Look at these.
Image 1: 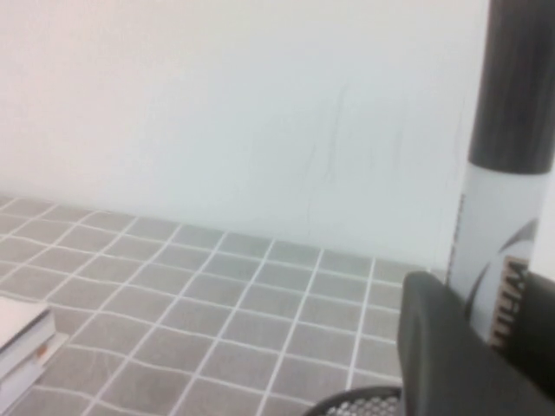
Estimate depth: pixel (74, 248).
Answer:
52.0 cm.
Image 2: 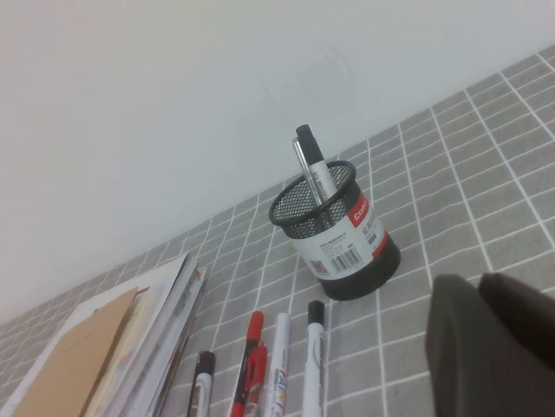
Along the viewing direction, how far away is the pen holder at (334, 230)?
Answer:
44.4 cm.
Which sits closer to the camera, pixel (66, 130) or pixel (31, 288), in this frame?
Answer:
Pixel (66, 130).
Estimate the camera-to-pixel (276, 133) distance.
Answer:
80.2 cm.
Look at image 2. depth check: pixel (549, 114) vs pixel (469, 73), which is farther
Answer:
Pixel (469, 73).
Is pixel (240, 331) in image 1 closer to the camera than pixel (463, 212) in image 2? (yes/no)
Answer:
Yes.
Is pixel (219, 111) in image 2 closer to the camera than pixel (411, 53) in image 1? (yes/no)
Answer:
No.
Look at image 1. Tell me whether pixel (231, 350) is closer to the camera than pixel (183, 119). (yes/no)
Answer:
Yes.
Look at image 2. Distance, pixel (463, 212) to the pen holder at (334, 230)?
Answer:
13.3 cm.
